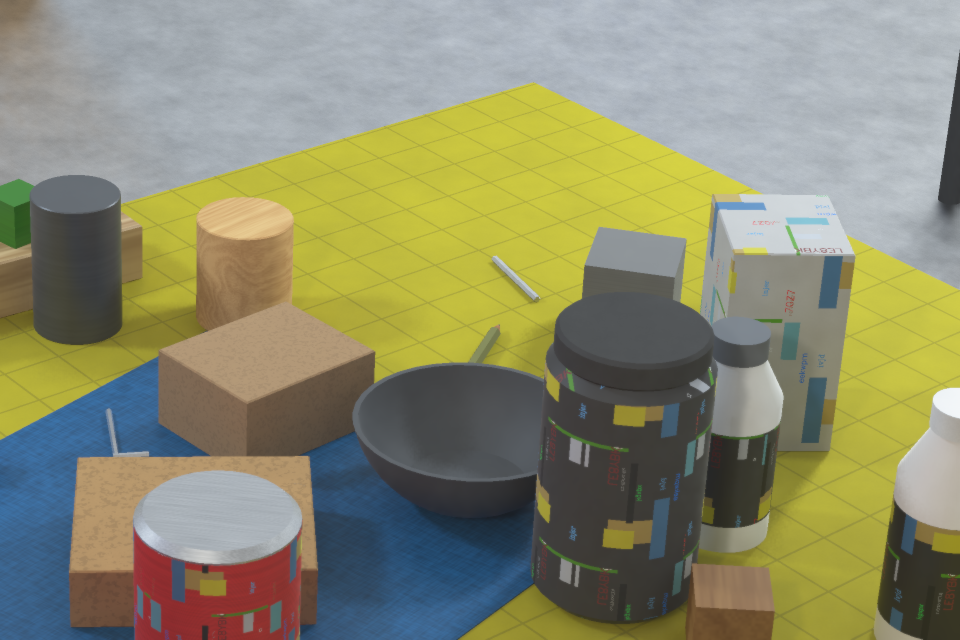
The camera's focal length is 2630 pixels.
<question>How far apart, point to point, are the hex key @ (114, 439) and the box @ (263, 385)?</question>
<answer>Approx. 0.09 metres.</answer>
<question>depth from camera for the spot at (235, 545)</question>
<answer>Approx. 1.13 metres.</answer>
<question>camera to the bowl @ (455, 436) distance pls</question>
<answer>Approx. 1.42 metres.</answer>
<question>Does the spot at (635, 395) fall at a range of less than 2 metres from the camera?</question>
<answer>Yep.</answer>
<question>Compare the spot at (207, 317) with the jar @ (623, 456): which one is closer to the camera?</question>
<answer>The jar @ (623, 456).</answer>
<question>Say the depth of the box @ (263, 385).</question>
<answer>Approx. 1.38 metres.</answer>
<question>How far does the hex key @ (114, 439) lie from the point of view of this shot?</question>
<answer>Approx. 1.41 metres.</answer>
<question>How far into the scene is the spot at (235, 81), counting from the camera?</question>
<answer>Approx. 3.40 metres.</answer>
